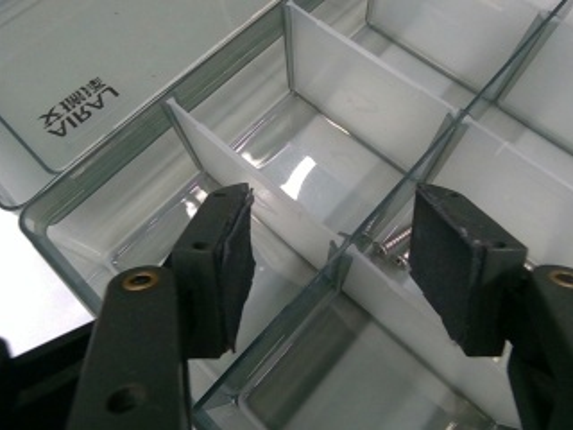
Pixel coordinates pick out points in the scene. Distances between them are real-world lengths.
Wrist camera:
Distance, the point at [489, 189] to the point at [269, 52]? Approximately 10.5 cm.
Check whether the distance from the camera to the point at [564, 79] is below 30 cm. Yes.
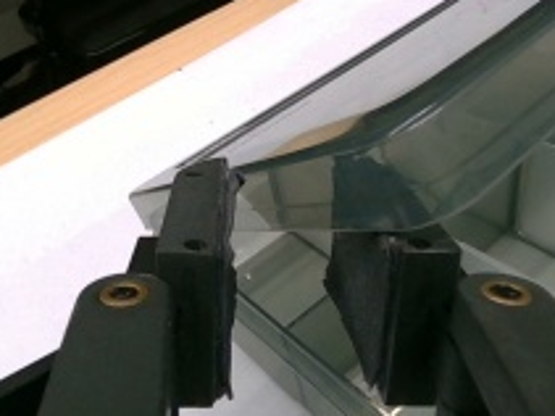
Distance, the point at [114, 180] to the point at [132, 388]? Approximately 22.3 cm.
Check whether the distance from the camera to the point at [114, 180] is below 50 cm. Yes.
